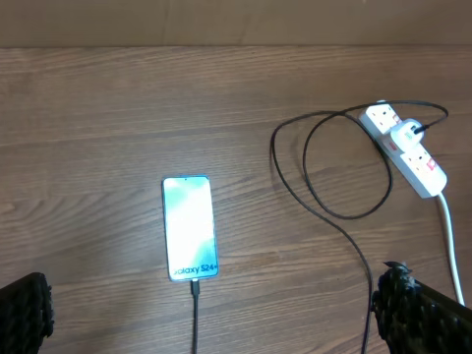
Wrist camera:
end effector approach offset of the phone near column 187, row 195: 37.2 centimetres
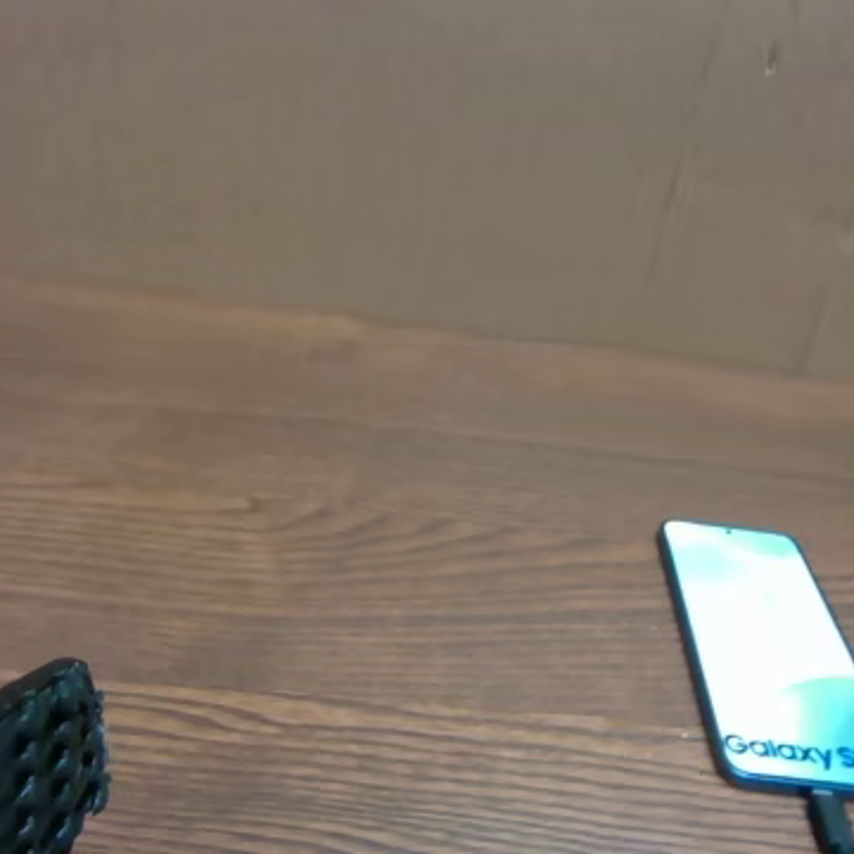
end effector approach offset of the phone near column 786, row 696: 16.9 centimetres
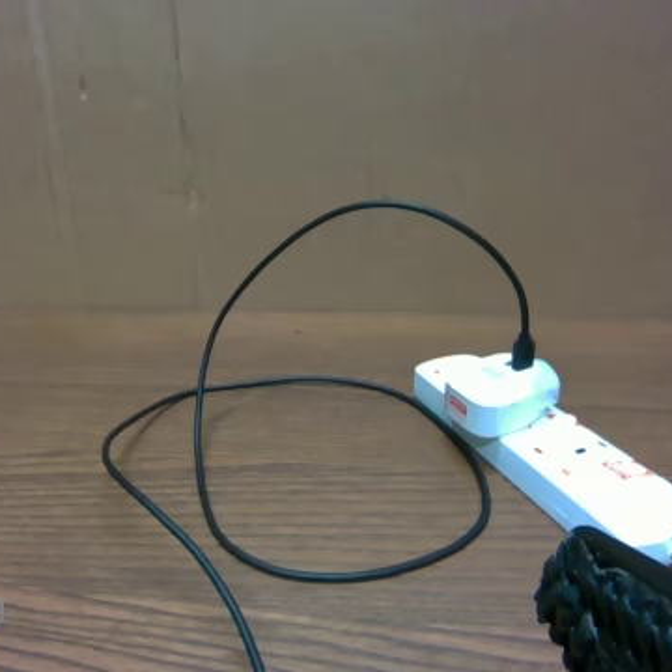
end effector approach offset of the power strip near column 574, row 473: 21.5 centimetres
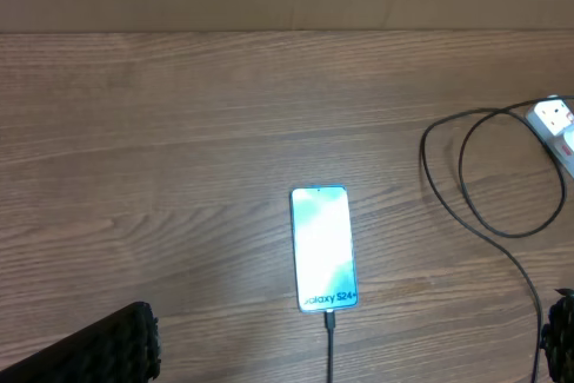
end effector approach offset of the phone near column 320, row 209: 37.2 centimetres
